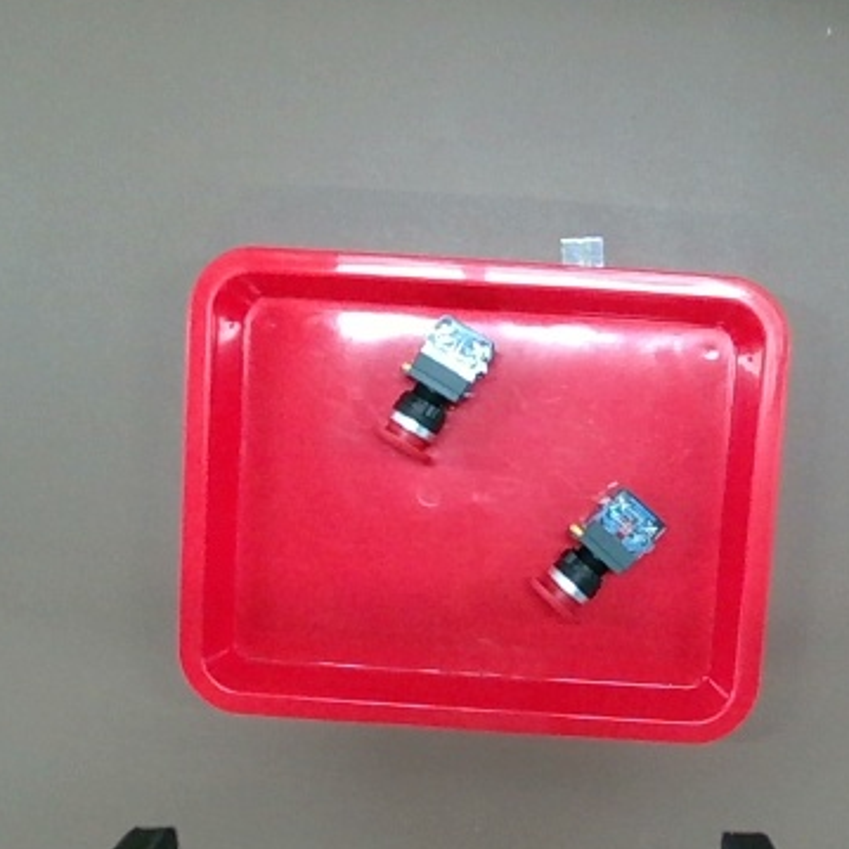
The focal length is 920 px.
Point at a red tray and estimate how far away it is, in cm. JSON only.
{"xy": [358, 575], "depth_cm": 54.7}
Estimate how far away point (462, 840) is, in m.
0.562
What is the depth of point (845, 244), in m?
0.526
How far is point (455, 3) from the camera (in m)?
0.516
